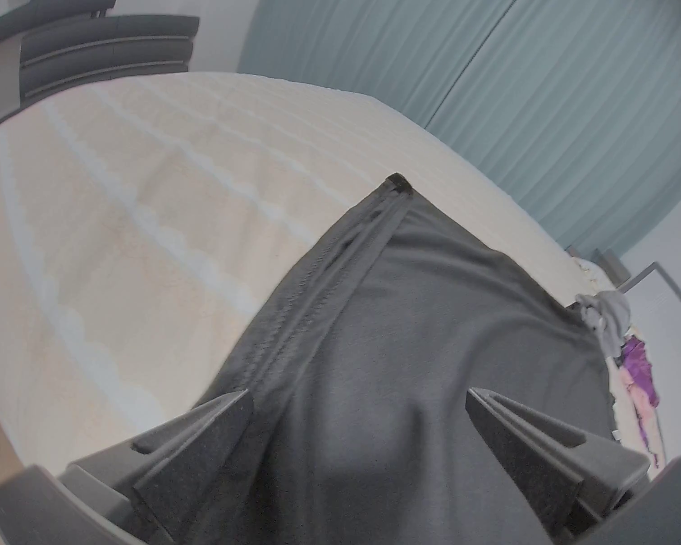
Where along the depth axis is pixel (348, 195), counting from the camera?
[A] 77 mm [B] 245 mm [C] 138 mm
[B]
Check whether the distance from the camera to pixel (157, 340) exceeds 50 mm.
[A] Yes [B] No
[A]
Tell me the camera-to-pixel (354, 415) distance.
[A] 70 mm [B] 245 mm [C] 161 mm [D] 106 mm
[D]
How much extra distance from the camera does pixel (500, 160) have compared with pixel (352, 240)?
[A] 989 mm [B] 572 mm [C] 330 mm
[A]
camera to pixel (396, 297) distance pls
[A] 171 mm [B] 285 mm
[A]
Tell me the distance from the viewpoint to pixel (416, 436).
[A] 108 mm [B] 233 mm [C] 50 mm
[A]
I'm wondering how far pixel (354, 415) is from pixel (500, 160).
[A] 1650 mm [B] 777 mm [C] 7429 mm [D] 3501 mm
[A]
